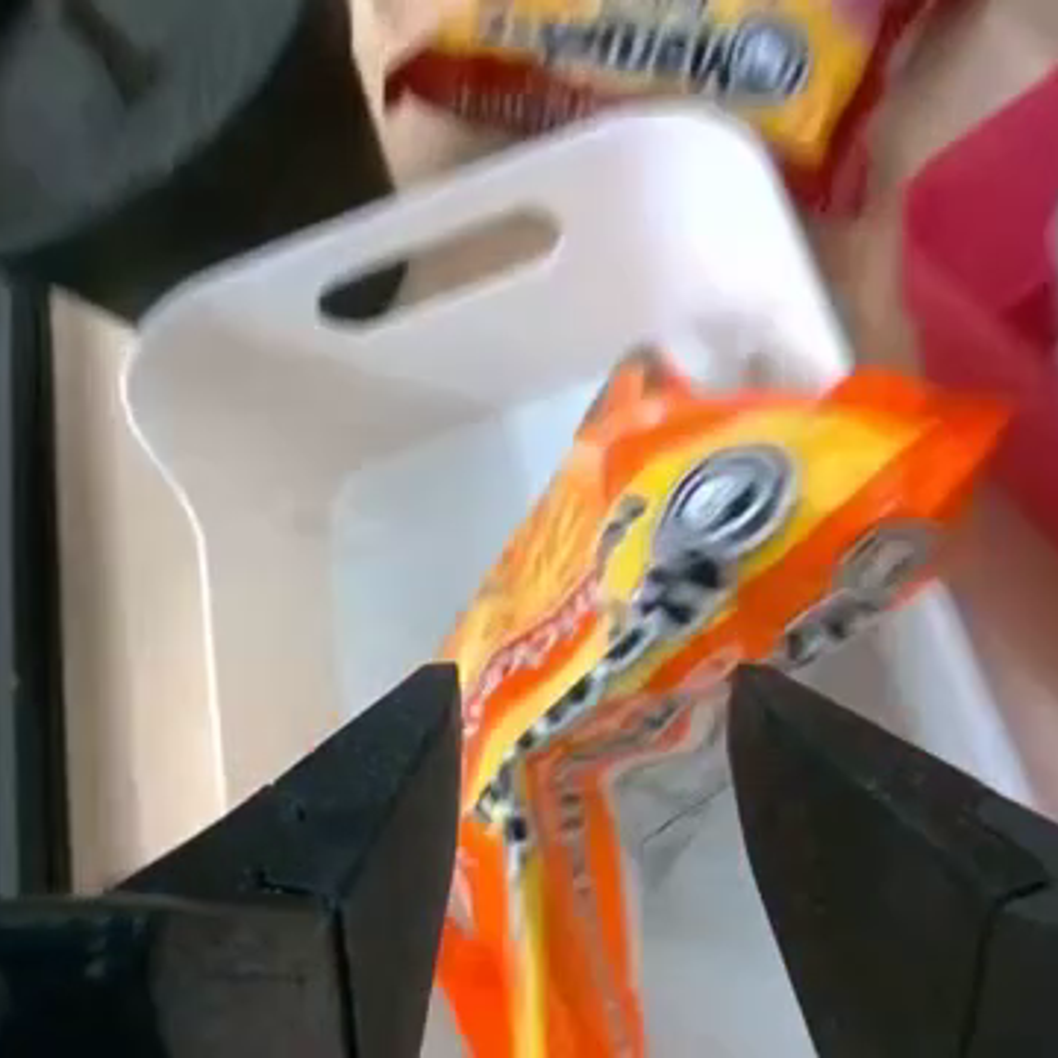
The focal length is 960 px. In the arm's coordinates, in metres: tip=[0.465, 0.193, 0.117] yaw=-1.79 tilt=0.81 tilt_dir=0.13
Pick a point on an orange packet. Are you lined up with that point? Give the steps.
Orange packet: pixel (665, 636)
Where the gripper would land, going straight down: (659, 753)
Gap right in the picture ≈ 0.004 m
Gap up in the picture ≈ 0.013 m
Picture right, in the arm's axes = (cos(yaw), sin(yaw)) = (cos(-1.79), sin(-1.79)) = (-0.217, -0.976)
Picture up, in the arm's axes = (-sin(yaw), cos(yaw)) = (0.976, -0.217)
Move = gap right × picture right + gap up × picture up = 0.004 × (-0.217, -0.976) + 0.013 × (0.976, -0.217) = (0.012, -0.007) m
New position = tip + move = (0.465, 0.193) + (0.012, -0.007) = (0.477, 0.186) m
Distance to move = √(0.012² + (-0.007)²) = 0.014 m
Lined up (within 0.02 m)? 0.014 < 0.02, so yes
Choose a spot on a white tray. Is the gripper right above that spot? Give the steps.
White tray: pixel (283, 442)
Where the gripper would land, going straight down: (659, 753)
Gap right in the picture ≈ -0.090 m
Gap up in the picture ≈ 0.083 m
Picture right, in the arm's axes = (cos(yaw), sin(yaw)) = (cos(-1.79), sin(-1.79)) = (-0.217, -0.976)
Picture up, in the arm's axes = (-sin(yaw), cos(yaw)) = (0.976, -0.217)
Move = gap right × picture right + gap up × picture up = -0.090 × (-0.217, -0.976) + 0.083 × (0.976, -0.217) = (0.101, 0.070) m
New position = tip + move = (0.465, 0.193) + (0.101, 0.070) = (0.566, 0.263) m
Distance to move = √(0.101² + 0.070²) = 0.123 m
Lined up (within 0.02 m)? 0.123 ≥ 0.02, so no
